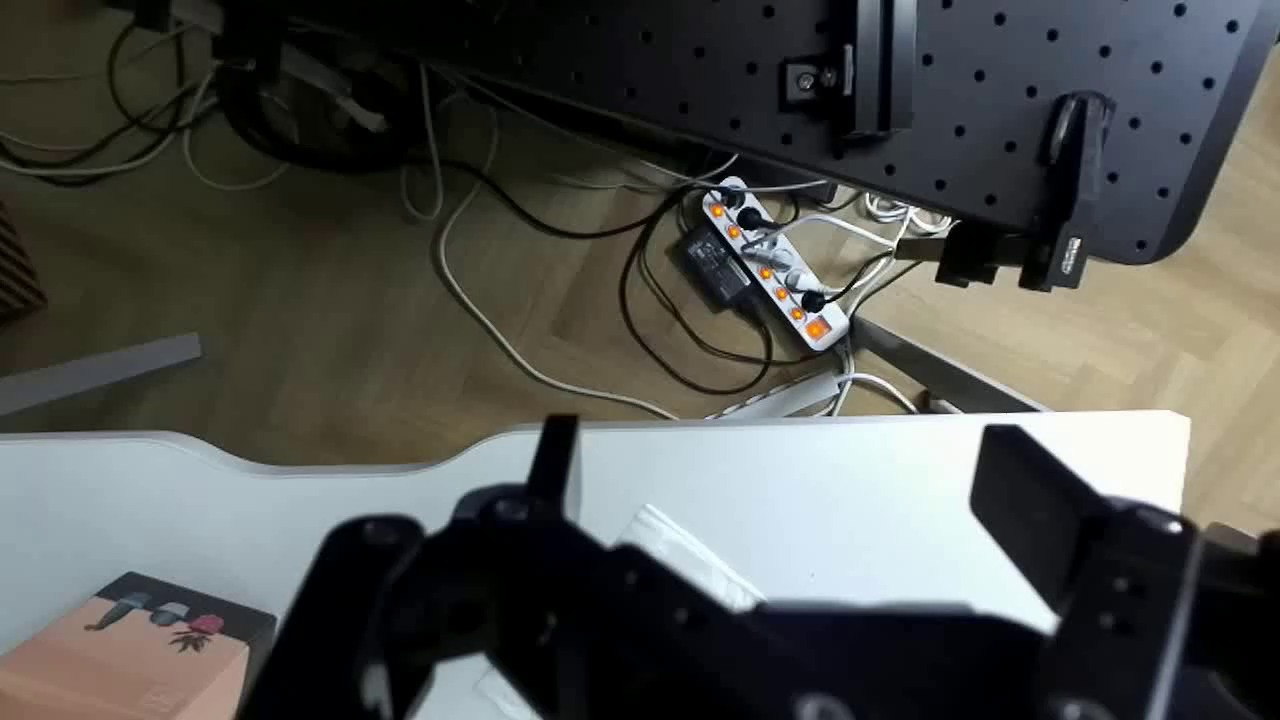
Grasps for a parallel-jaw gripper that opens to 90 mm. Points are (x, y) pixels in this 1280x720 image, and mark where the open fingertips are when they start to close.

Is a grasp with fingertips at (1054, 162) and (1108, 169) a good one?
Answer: Yes

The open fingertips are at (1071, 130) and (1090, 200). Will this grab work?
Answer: No

